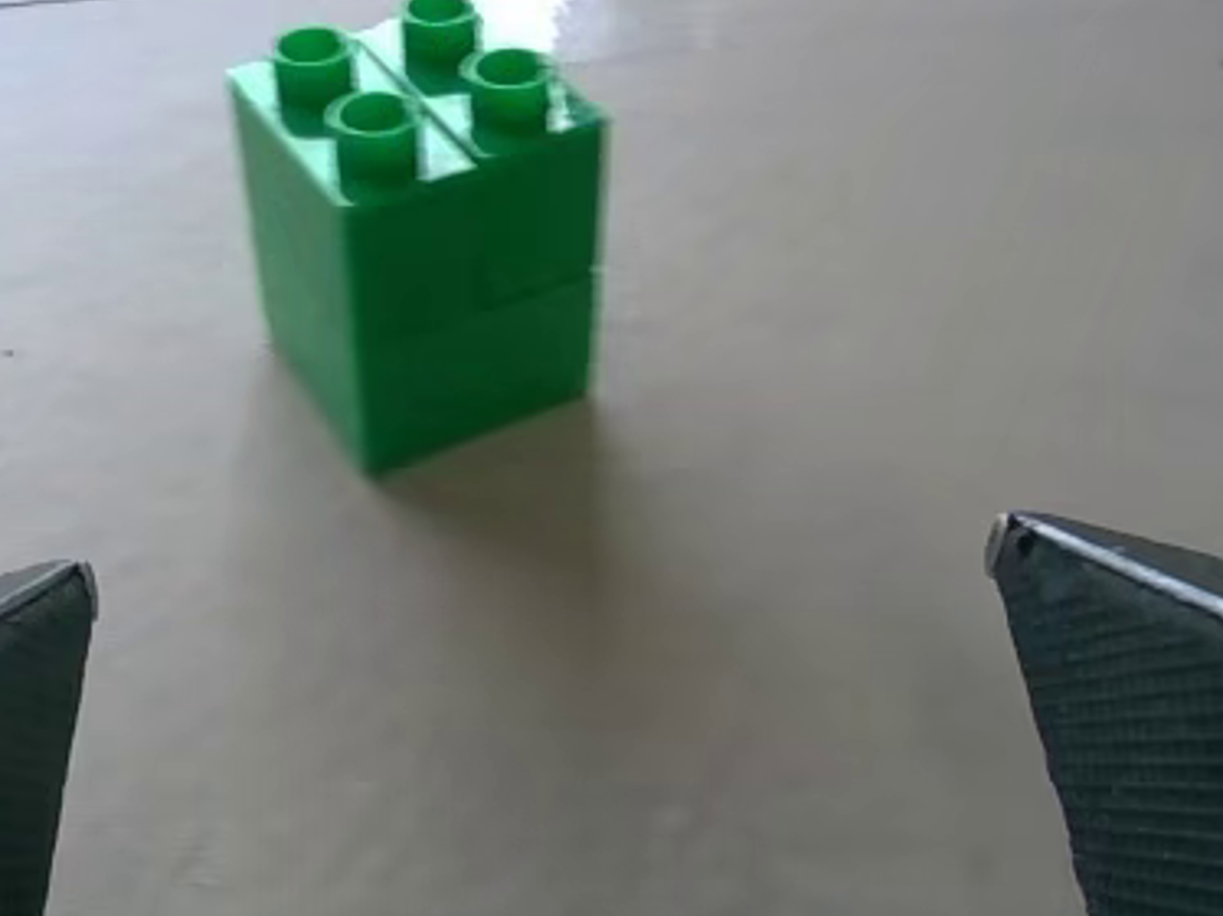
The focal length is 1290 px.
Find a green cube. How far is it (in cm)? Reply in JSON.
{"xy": [423, 227], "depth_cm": 14.9}
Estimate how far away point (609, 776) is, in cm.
13.3
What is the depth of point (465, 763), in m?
0.135
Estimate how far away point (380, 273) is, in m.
0.150
